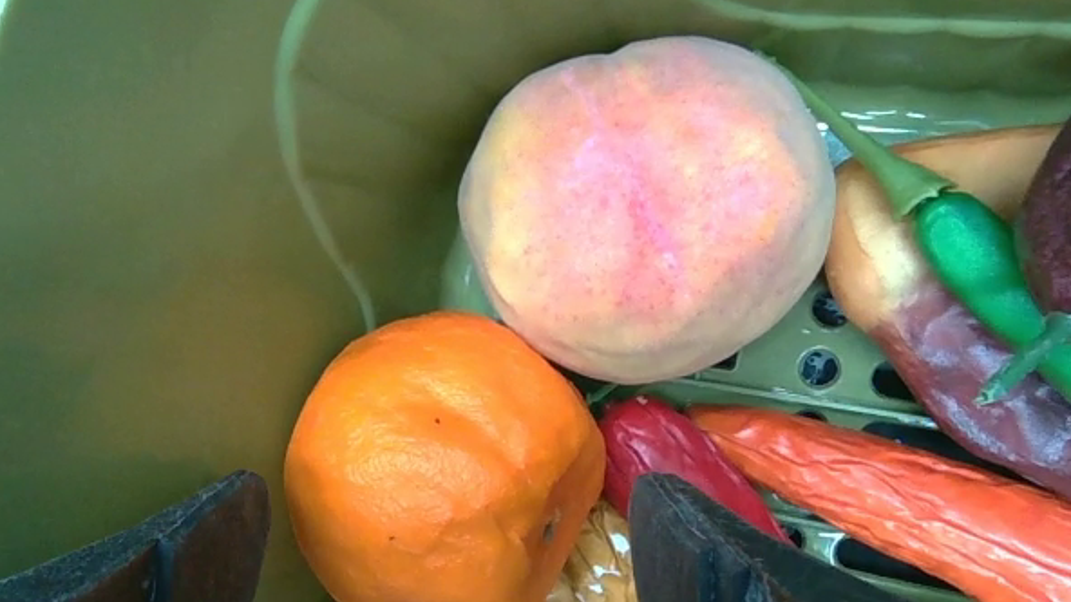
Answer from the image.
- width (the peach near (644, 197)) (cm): 7.2
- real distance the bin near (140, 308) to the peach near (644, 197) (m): 0.087
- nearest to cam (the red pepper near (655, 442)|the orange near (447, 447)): orange
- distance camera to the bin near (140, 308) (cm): 11.9
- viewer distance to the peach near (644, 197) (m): 0.141
